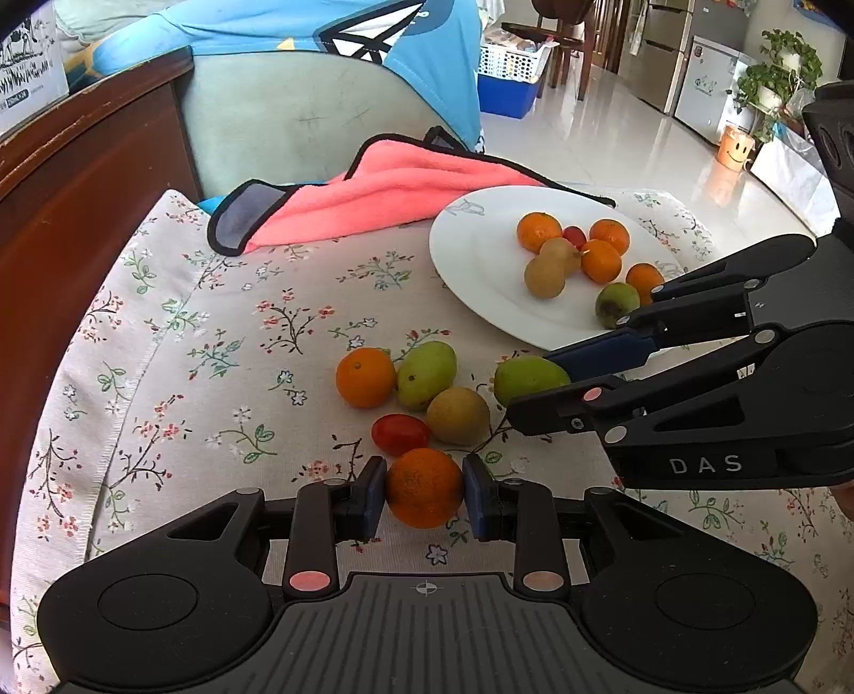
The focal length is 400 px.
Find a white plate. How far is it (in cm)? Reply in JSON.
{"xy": [479, 256], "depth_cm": 27.2}
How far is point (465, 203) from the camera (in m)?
0.305
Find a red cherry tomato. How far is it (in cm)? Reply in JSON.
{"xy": [395, 434], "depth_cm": 17.9}
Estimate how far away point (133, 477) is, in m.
0.170
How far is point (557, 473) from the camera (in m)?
0.182
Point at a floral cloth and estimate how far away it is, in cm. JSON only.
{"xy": [194, 384], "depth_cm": 20.7}
